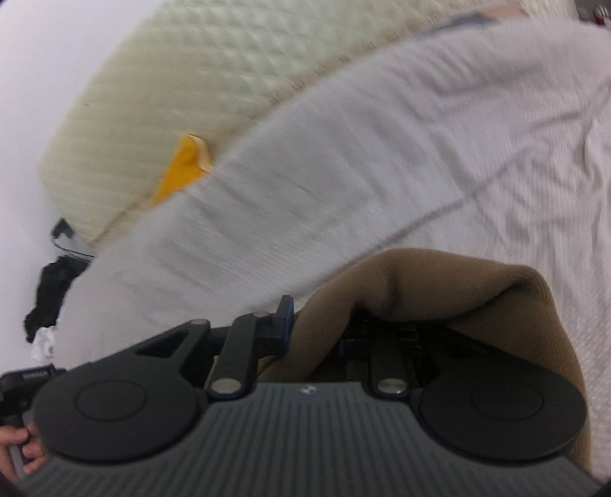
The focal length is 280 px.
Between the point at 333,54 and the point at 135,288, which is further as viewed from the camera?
the point at 333,54

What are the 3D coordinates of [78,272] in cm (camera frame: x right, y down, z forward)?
(-97.5, 13.3, 87.0)

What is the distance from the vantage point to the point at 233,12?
492mm

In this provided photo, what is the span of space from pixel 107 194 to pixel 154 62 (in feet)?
1.36

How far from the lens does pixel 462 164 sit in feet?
0.99

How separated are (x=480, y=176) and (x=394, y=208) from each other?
113 millimetres

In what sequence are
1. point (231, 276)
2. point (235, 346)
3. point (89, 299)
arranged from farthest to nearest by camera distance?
point (89, 299) > point (231, 276) > point (235, 346)

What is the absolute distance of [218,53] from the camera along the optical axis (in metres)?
0.54

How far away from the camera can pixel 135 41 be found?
48.4 cm

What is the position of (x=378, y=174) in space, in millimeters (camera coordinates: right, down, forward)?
(80, -80, 332)

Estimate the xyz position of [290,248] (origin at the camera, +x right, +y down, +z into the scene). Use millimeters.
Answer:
(-28, 10, 348)

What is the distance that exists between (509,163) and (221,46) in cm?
64.5

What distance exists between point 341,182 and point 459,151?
0.515 feet

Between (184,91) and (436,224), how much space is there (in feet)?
2.11

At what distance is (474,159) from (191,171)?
564mm

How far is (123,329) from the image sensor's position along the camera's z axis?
41.0cm

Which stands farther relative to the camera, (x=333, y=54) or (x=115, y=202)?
(x=115, y=202)

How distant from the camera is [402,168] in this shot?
0.33 metres

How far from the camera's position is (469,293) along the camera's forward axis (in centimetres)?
7.1

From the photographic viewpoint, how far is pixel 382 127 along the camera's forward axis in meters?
0.33

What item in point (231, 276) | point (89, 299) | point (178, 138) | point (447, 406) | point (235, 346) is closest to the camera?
point (447, 406)

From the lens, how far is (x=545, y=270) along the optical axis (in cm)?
17.6

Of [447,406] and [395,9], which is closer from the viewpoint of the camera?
[447,406]
